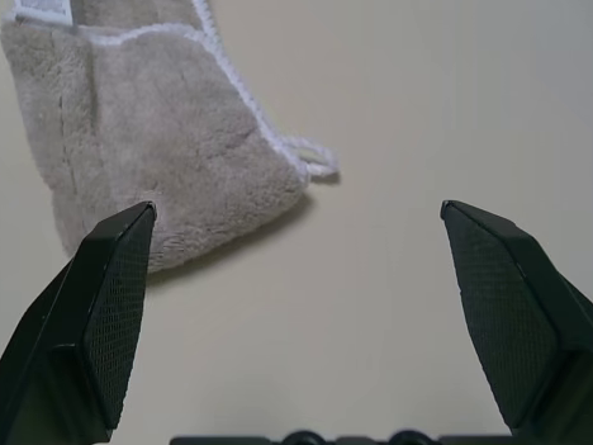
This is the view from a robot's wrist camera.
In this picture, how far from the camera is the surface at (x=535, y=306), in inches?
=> 3.5 in, roughly.
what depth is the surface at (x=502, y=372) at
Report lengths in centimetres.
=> Maybe 10.2 cm.
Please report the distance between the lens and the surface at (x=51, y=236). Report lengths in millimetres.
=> Roughly 251 mm.
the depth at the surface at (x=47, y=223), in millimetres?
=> Around 254 mm.
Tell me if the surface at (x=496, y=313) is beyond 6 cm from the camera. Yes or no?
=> Yes
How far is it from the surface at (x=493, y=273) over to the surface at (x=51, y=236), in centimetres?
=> Somewhere around 22.2 cm.
